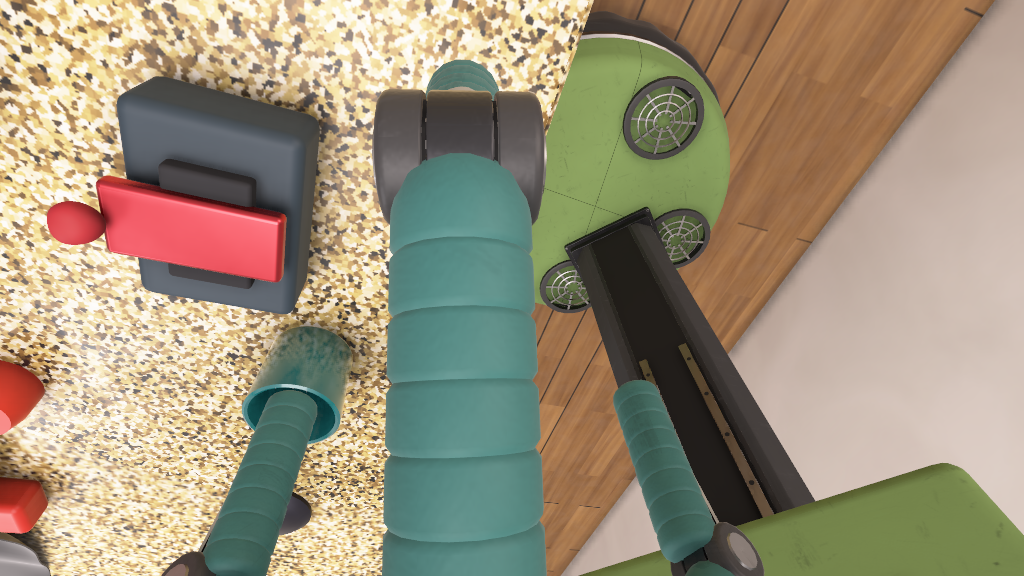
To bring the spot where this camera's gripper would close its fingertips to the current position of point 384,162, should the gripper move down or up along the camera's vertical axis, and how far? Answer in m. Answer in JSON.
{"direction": "up", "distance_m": 0.020}

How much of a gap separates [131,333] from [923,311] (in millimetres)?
1293

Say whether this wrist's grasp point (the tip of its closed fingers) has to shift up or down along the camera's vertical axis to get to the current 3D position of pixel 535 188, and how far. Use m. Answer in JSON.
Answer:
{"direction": "up", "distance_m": 0.018}

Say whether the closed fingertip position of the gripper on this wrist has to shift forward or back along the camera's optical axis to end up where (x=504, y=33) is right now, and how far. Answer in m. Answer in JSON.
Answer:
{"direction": "forward", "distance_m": 0.179}

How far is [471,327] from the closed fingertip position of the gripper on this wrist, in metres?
0.092

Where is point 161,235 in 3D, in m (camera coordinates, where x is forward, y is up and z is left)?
(0.300, 0.031, 0.210)

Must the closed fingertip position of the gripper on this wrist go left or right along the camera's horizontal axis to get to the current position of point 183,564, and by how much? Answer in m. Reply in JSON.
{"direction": "left", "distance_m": 0.056}

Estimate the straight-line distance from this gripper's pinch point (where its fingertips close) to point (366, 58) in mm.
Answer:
249

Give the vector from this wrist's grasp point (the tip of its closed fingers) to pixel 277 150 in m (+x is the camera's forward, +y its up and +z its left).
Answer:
(0.161, 0.089, 0.125)

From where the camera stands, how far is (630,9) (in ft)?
3.134

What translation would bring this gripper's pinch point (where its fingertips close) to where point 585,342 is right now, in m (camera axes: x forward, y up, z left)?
(1.336, -0.151, -0.227)

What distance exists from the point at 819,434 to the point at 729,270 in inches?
17.69

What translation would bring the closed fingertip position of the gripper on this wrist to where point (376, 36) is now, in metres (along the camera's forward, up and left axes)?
(0.174, 0.162, 0.071)

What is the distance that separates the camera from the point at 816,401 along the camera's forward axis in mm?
1209

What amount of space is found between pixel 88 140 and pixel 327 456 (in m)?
0.362

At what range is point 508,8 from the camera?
0.993 ft

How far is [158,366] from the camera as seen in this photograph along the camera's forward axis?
0.450 meters

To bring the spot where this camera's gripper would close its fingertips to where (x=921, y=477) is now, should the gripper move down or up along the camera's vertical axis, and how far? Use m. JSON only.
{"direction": "down", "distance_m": 0.105}

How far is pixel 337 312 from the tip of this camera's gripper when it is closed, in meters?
0.328

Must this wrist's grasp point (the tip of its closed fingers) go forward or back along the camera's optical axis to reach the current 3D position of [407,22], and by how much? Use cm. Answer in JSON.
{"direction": "forward", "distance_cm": 17.1}
